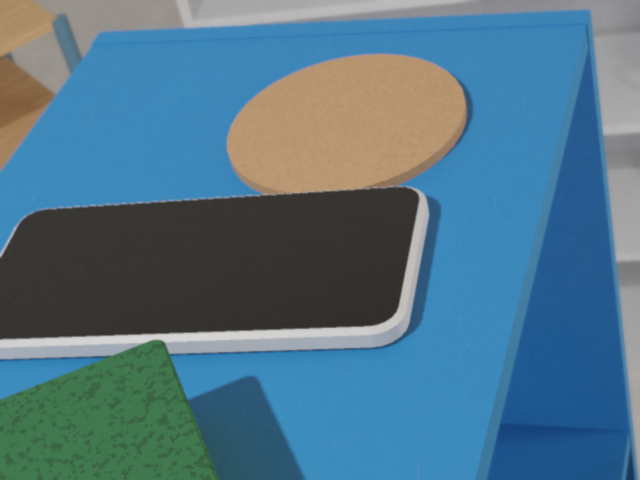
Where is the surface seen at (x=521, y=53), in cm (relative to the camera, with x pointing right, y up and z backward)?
(7.6, 7.0, -51.5)

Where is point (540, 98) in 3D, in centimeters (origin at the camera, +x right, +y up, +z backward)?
(7.9, 5.1, -48.9)

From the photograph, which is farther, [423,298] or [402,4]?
[402,4]

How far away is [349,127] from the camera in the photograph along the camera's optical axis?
1.618ft

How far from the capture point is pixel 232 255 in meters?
0.441

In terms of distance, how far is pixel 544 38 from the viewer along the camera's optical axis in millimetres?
520

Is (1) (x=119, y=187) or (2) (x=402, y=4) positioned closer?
(1) (x=119, y=187)

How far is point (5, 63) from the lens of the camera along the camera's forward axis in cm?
201.2

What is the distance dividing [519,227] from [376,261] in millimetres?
48

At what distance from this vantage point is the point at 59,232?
47.2cm

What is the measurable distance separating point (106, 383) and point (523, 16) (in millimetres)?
250

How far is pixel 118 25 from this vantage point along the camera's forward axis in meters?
3.538

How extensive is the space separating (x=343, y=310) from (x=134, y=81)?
7.63 inches

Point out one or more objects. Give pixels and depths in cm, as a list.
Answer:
- coaster (347, 125): 49.4 cm

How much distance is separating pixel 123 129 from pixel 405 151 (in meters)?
0.122

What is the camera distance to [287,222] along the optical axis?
0.449 meters

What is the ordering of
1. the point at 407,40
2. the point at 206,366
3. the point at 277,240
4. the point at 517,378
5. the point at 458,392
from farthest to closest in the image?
the point at 517,378 > the point at 407,40 > the point at 277,240 > the point at 206,366 > the point at 458,392

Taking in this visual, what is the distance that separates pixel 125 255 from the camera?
0.454 meters
